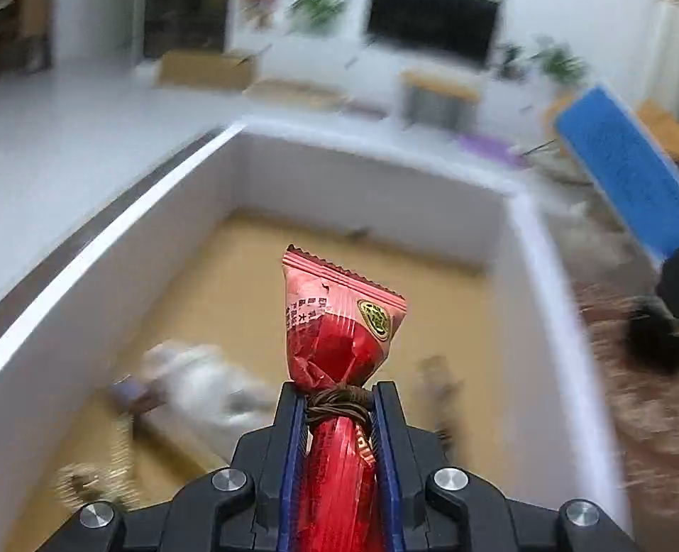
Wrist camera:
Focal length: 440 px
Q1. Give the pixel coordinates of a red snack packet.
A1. (338,361)

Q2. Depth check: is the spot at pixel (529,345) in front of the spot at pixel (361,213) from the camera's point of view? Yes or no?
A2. Yes.

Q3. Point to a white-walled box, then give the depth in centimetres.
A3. (32,311), 19.7 centimeters

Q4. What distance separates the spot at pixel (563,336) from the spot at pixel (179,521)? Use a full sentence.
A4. The actual distance between the spot at pixel (563,336) and the spot at pixel (179,521) is close to 24.3 centimeters.

